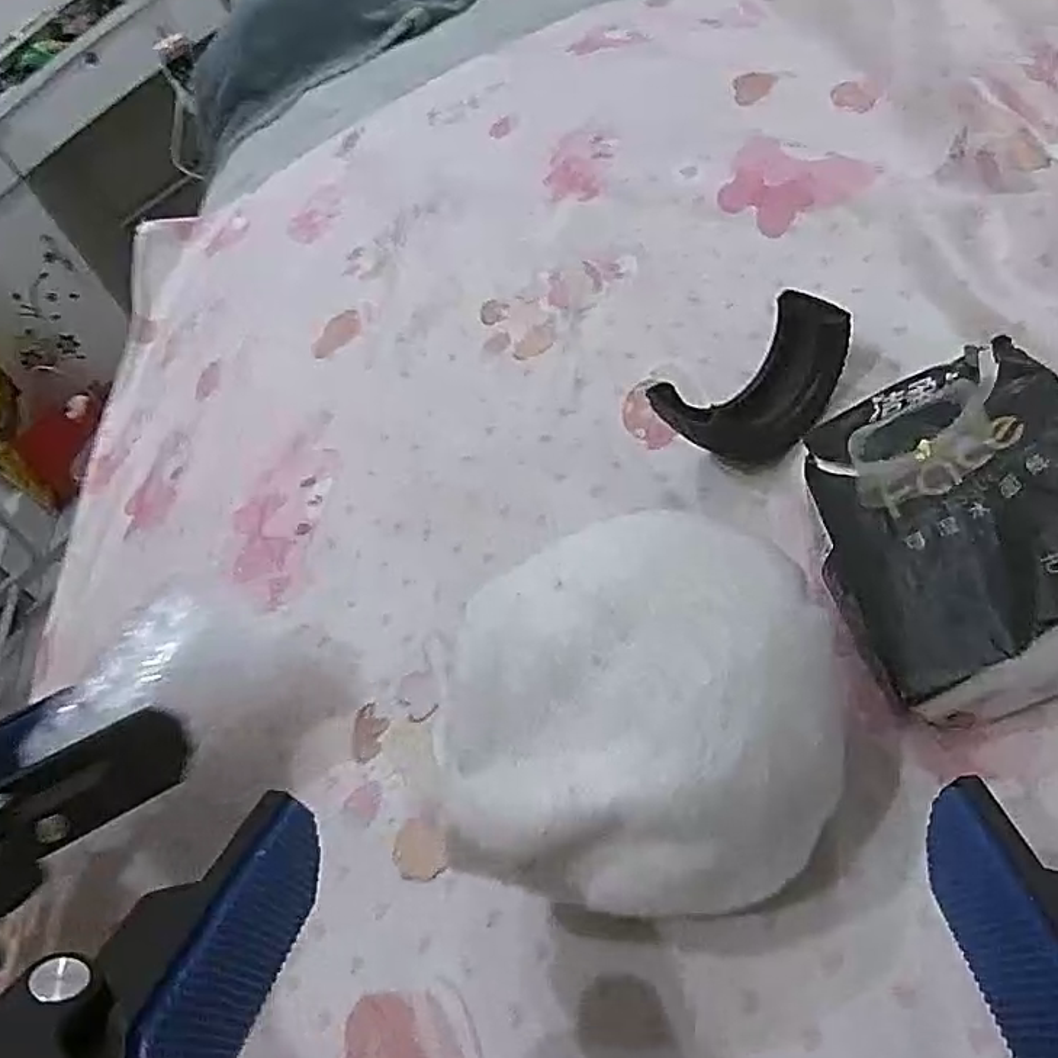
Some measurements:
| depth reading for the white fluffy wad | 12 cm. |
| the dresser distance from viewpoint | 120 cm. |
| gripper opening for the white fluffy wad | 7 cm. |
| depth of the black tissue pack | 14 cm. |
